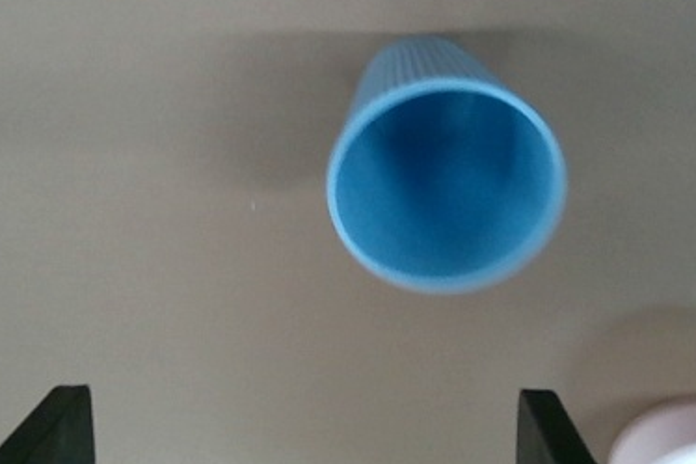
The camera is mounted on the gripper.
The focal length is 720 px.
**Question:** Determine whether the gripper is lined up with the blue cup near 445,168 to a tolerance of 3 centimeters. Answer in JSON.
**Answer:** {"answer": false}

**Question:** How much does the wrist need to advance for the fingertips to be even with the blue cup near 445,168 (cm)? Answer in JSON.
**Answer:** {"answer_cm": 19.5}

